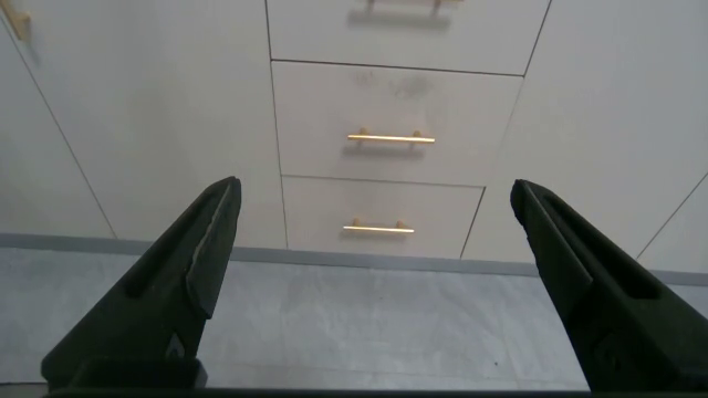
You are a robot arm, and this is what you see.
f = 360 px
What is the distance between the camera and the bottom drawer? 76.3 cm
Actual length of the bottom drawer, please. 40.5 cm
